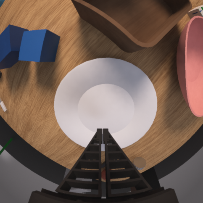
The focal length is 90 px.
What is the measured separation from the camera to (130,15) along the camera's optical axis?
9.4 centimetres

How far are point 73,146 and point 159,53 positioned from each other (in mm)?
255

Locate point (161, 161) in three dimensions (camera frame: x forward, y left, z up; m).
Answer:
(1.759, -1.608, -1.593)

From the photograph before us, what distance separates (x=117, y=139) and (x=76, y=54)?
164 millimetres

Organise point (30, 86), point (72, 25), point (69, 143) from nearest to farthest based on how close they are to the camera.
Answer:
point (72, 25) → point (30, 86) → point (69, 143)

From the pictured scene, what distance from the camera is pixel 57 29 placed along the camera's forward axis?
10.4cm

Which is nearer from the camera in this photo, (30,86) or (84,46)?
(84,46)

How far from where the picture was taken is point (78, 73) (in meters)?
0.119

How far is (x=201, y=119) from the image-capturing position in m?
0.172

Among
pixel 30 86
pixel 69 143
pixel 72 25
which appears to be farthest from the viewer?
pixel 69 143

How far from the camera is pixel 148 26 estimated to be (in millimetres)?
99

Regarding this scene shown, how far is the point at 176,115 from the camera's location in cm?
16.2

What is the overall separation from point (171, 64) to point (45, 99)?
9.29 inches

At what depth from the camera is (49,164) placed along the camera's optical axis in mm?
1815

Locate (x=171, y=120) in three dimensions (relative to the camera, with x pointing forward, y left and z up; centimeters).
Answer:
(16.8, -15.9, -4.3)

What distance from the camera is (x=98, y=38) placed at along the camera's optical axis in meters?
0.113

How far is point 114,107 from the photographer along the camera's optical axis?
5.90 inches

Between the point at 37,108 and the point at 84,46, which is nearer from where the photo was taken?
the point at 84,46

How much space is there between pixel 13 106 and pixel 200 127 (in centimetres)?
309.4

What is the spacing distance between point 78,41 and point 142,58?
9.9cm

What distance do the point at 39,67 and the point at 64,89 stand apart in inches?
2.58

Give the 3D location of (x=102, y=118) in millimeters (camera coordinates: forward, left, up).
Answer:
(158, -2, -28)

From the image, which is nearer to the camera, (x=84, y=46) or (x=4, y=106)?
(x=84, y=46)
